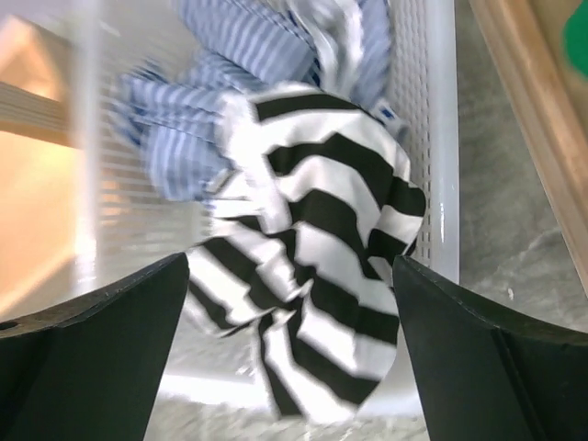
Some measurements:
The distance from the fingertips to the white basket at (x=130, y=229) is 7.9 inches.
The left/right gap between the gripper fingers and the black-and-white striped garment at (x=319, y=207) measures 0.6 inches to the right.
The approach depth from the fingertips to the black-and-white striped garment is about 1.7 inches.
